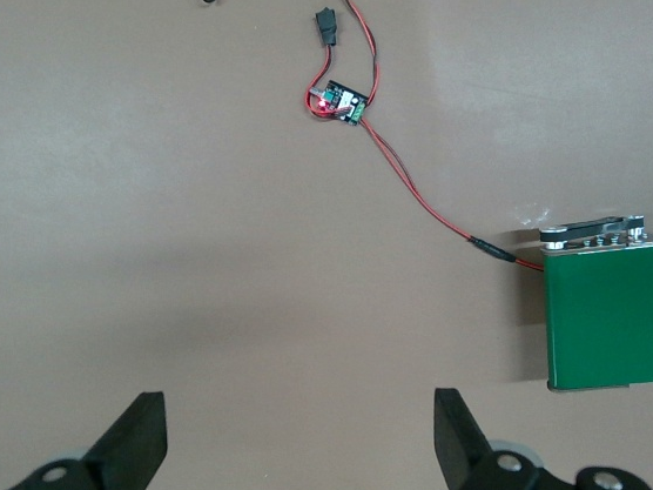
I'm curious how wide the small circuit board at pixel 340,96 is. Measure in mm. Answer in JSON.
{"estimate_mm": 34}

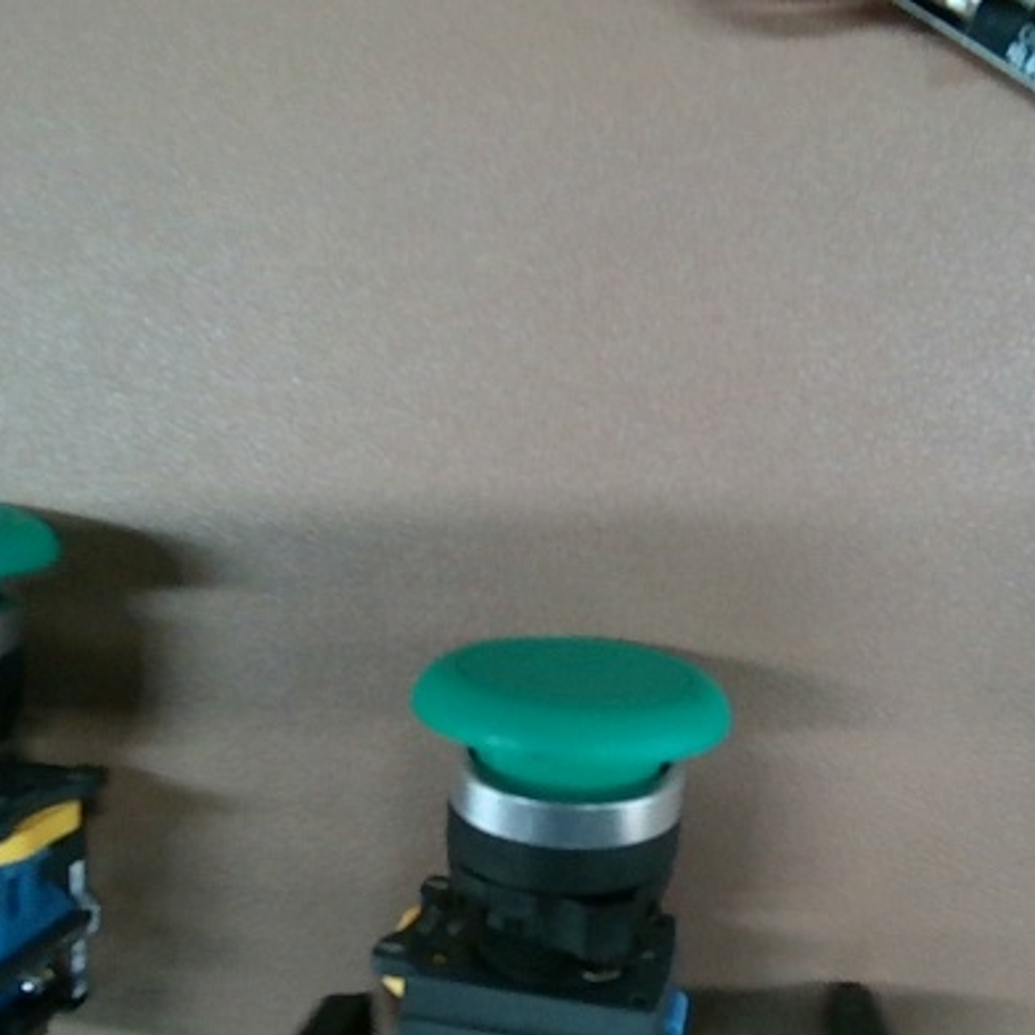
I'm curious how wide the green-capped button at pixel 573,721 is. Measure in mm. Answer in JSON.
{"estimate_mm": 36}

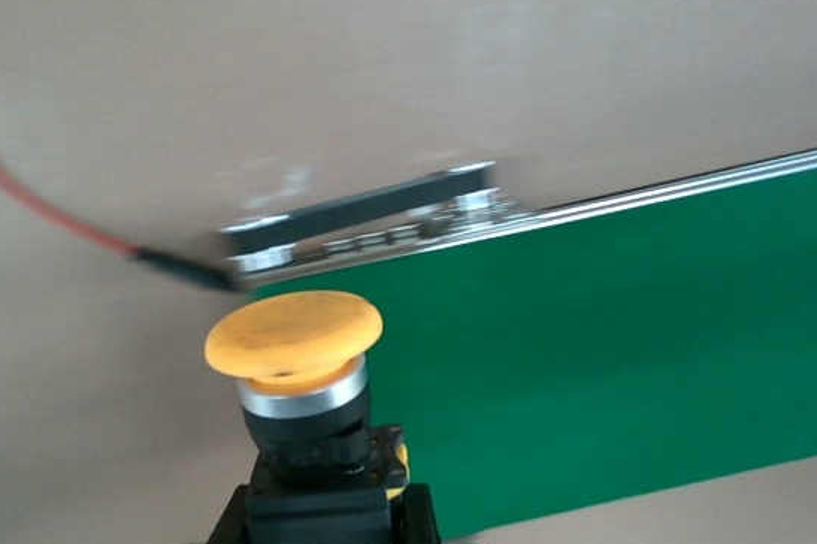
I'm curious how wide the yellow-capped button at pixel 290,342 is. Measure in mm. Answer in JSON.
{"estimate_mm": 35}

